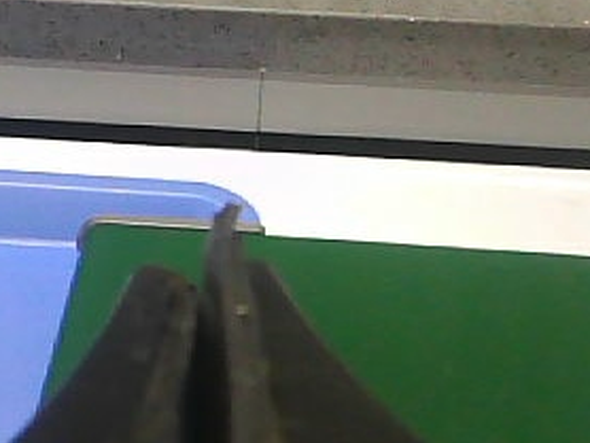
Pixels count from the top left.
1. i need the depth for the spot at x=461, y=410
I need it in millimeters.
386 millimeters.
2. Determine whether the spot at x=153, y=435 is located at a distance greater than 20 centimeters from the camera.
No.
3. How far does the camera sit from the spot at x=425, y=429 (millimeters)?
378 millimeters.
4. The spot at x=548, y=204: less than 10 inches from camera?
No.
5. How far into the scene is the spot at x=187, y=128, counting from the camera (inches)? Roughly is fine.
25 inches.
